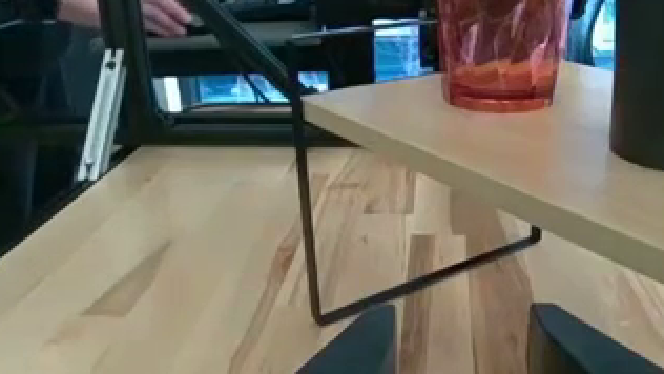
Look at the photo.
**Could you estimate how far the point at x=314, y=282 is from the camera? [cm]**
approximately 43.5 cm

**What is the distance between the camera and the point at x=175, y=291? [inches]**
approximately 19.5 in

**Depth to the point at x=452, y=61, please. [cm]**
approximately 34.9 cm

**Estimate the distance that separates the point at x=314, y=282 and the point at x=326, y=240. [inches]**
approximately 4.8 in

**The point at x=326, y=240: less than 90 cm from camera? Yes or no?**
yes

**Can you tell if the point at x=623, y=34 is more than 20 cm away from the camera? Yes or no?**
yes

